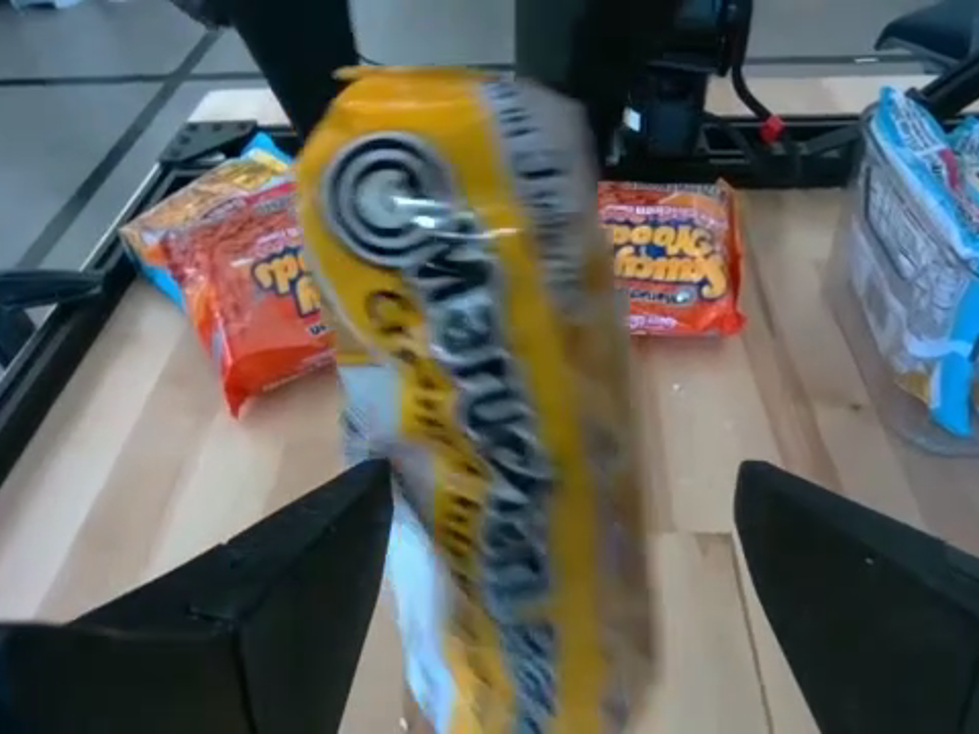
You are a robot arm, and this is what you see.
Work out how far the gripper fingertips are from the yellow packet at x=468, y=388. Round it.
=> 0.03 m away.
